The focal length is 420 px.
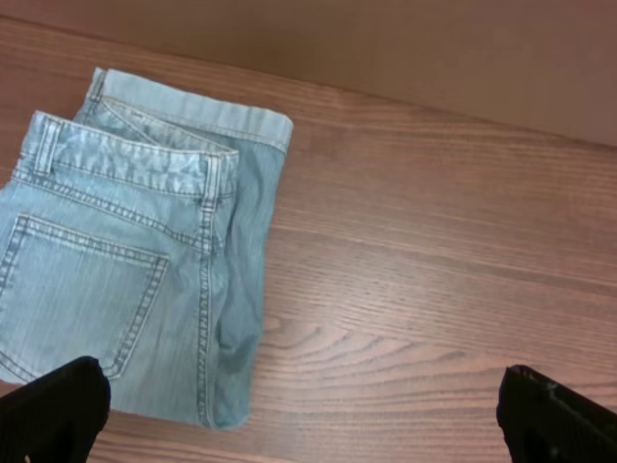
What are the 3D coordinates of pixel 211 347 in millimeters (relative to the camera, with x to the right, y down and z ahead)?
(-83, 99, 354)

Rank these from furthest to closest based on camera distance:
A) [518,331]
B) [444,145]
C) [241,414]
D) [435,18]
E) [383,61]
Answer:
1. [444,145]
2. [518,331]
3. [383,61]
4. [241,414]
5. [435,18]

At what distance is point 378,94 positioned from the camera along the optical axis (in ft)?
1.503

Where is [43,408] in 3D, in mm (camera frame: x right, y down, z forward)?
(-47, 31, 73)

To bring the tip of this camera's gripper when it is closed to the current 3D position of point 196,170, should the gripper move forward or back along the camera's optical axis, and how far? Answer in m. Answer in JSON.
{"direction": "forward", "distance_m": 0.261}

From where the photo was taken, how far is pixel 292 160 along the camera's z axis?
1.430ft

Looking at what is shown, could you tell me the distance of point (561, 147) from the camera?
47.8cm

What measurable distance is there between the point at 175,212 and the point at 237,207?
0.185ft

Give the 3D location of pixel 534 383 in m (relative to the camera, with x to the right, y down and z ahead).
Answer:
(0.045, 0.030, 0.083)

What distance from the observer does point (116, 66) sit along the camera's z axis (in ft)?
1.426

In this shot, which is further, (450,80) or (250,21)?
(450,80)

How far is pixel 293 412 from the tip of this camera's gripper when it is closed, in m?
0.319

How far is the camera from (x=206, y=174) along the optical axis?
359 mm

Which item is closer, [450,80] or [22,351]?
[22,351]

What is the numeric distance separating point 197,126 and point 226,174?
0.243 ft

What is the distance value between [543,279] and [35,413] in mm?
475

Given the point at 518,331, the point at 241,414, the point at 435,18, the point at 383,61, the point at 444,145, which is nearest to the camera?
the point at 435,18

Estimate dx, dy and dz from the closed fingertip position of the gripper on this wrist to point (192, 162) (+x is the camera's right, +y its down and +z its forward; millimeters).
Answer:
(-97, -92, 258)

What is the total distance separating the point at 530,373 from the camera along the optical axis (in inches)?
3.37

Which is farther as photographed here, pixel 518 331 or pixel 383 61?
pixel 518 331

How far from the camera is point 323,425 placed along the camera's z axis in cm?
38.6

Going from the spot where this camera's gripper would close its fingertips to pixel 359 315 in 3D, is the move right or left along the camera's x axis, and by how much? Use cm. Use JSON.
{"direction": "right", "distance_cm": 5.2}

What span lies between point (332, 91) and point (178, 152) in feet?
0.634

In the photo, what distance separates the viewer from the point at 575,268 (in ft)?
1.473

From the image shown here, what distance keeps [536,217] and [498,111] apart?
0.404 ft

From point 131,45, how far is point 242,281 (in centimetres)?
28.2

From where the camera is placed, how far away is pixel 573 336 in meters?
0.433
